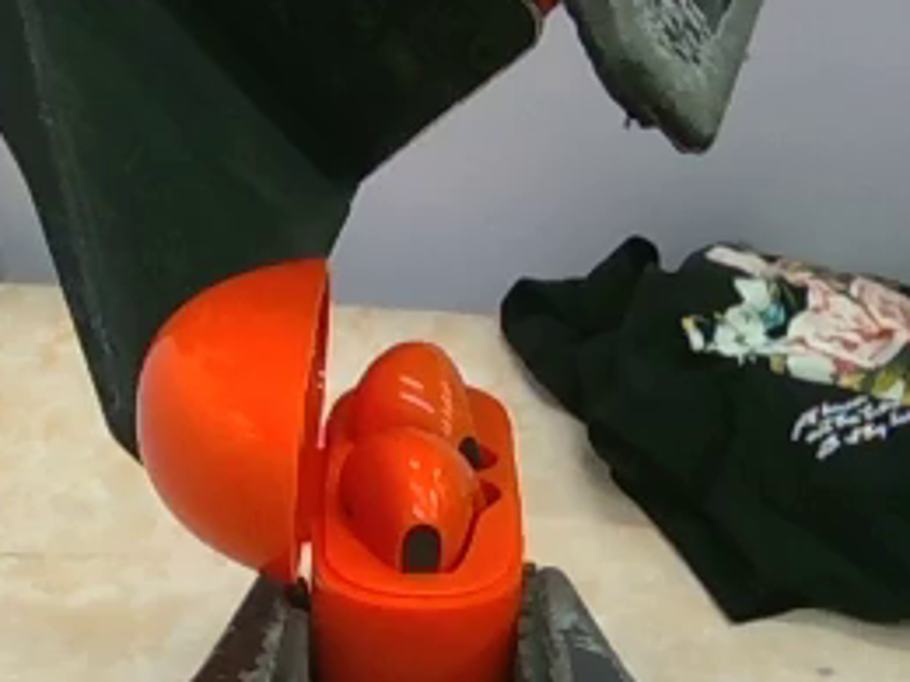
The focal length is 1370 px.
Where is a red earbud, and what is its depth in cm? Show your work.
Pixel: (407, 480)
Opposite edges: (343, 465), (472, 529)
Span in the image = √((472 − 343)² + (529 − 465)²) = 144 px
Actual span ≈ 1.4 cm
Distance from the camera = focal length × actual span / span in the image = 1370 × 1.4 / 144 = 13.3 cm
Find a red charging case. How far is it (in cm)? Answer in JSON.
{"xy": [407, 645], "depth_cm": 12.0}
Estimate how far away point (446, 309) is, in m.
0.843
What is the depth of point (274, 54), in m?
0.199
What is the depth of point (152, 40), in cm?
18.1
